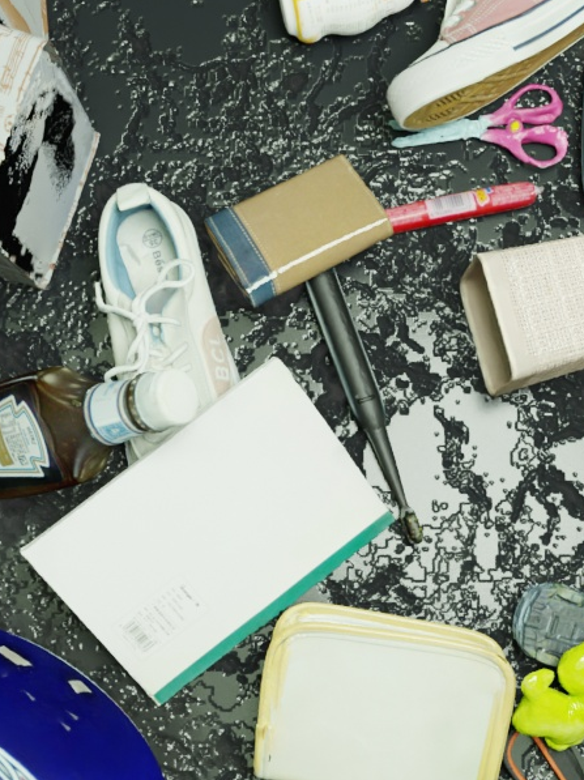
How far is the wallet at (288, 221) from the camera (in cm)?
85.2
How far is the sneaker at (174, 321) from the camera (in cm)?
81.8
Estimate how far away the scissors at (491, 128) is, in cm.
89.2
